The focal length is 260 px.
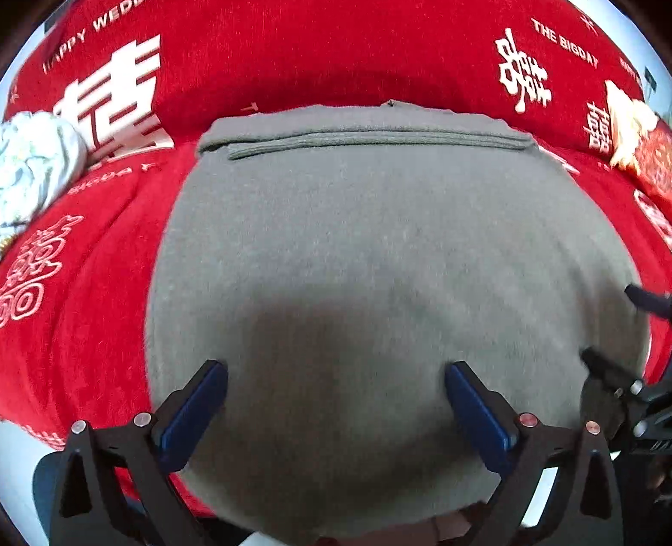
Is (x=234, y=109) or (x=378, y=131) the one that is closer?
(x=378, y=131)

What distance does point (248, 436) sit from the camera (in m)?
0.087

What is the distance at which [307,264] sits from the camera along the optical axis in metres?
0.127

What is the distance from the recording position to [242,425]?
8.9 centimetres

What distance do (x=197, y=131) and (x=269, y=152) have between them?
359mm

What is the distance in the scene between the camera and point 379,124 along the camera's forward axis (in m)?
0.228

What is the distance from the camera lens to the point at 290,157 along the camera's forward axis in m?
0.192

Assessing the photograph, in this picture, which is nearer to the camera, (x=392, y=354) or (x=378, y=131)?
(x=392, y=354)

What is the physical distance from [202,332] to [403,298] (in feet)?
0.308

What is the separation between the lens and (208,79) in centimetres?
32.5

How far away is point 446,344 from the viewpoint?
106mm

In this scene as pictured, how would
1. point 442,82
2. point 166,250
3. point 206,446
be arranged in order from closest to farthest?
point 206,446
point 166,250
point 442,82

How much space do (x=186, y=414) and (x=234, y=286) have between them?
0.215ft

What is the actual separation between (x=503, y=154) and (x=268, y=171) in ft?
0.772

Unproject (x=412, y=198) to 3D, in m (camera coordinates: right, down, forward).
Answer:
(0.046, -0.045, 0.152)

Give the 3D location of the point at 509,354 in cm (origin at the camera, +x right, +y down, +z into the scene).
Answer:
(8.2, 3.7, 10.0)

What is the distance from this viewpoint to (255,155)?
200 mm
